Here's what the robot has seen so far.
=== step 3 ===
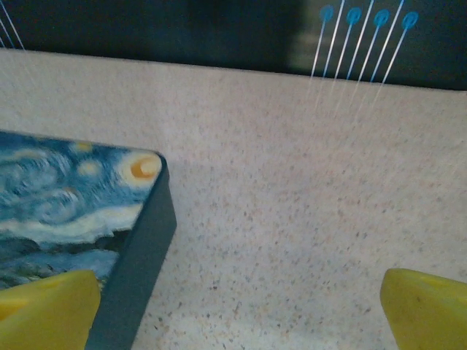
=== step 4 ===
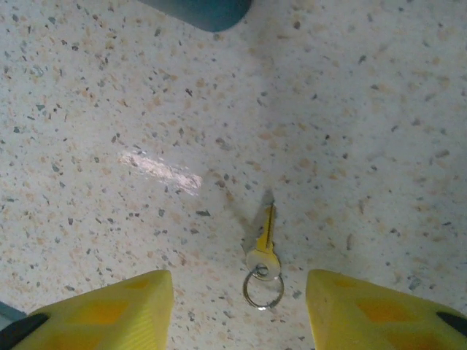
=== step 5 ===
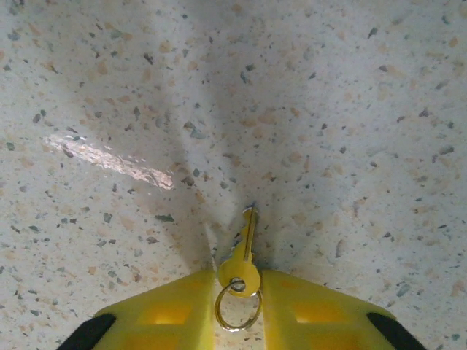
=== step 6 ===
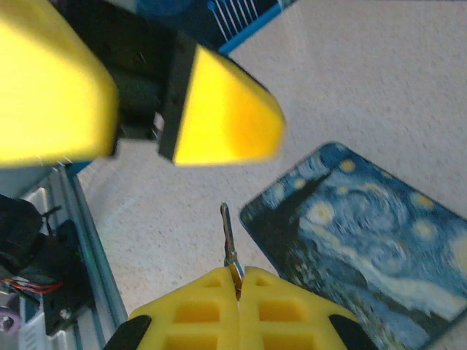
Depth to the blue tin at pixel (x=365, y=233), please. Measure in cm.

22.3 cm, roughly.

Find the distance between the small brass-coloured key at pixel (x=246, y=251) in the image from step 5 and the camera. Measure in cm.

Roughly 8.7 cm from the viewpoint.

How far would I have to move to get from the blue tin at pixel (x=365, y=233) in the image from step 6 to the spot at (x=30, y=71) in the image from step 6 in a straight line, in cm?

The distance is about 23.1 cm.

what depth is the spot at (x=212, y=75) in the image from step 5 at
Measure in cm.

About 7.4 cm from the camera.

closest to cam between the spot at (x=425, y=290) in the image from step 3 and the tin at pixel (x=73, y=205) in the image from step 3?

Going with the spot at (x=425, y=290) in the image from step 3.

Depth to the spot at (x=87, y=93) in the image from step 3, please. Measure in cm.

Its depth is about 39.5 cm.

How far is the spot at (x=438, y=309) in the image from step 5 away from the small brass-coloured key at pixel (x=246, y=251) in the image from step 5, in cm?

Roughly 6.7 cm.

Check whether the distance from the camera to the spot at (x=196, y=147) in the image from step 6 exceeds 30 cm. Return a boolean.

False

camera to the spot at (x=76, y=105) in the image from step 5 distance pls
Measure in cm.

Estimated at 7.8 cm.

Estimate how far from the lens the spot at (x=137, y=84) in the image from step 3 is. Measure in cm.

Maybe 41.4 cm.

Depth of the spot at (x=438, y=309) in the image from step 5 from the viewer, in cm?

9.3 cm from the camera.

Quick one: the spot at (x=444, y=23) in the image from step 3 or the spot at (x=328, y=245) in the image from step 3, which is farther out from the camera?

My answer is the spot at (x=444, y=23) in the image from step 3.

